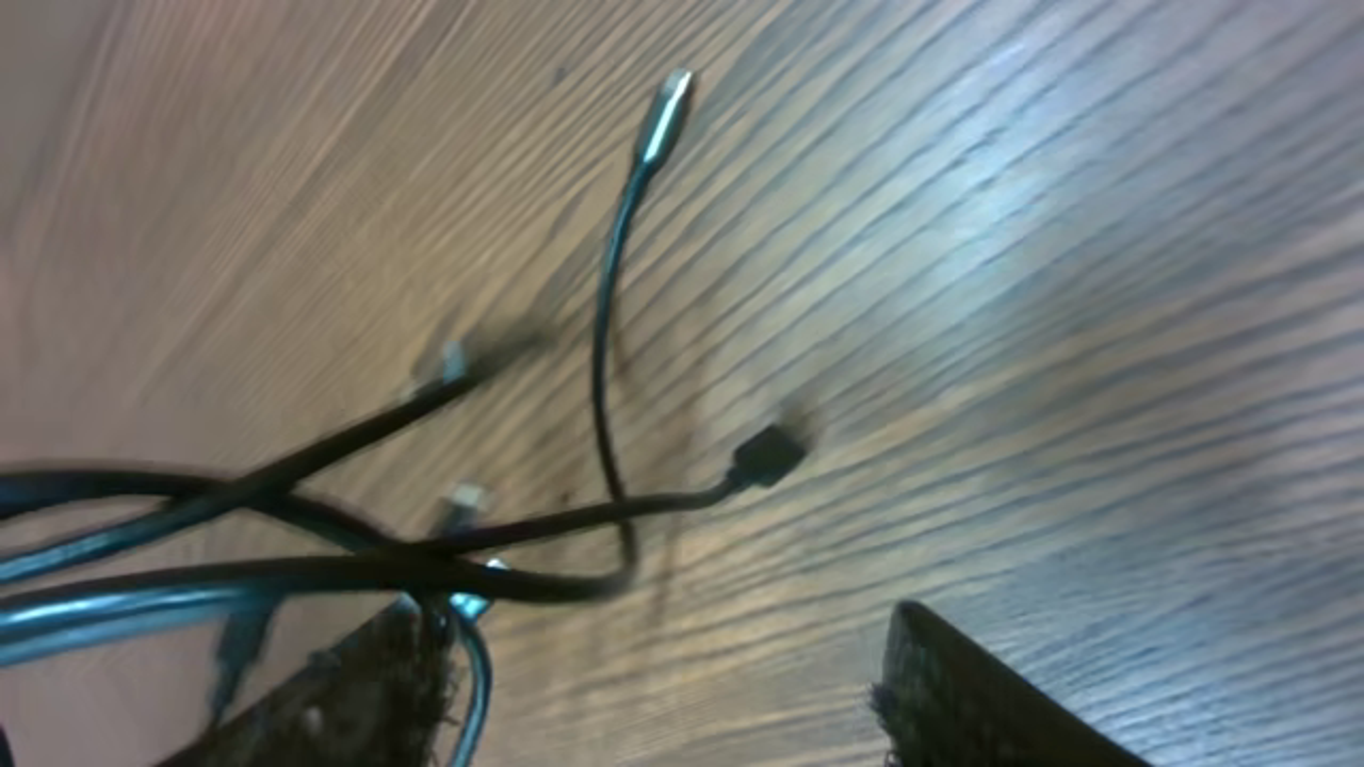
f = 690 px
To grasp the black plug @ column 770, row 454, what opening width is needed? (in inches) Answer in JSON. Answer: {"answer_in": 0.7}
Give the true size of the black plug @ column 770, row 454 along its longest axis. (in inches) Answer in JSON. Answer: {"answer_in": 0.9}
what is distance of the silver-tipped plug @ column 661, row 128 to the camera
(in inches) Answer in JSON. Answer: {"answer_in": 8.8}
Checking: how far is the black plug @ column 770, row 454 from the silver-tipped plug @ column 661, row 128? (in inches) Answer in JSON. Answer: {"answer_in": 4.4}
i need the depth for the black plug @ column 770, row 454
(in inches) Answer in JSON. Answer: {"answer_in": 8.8}
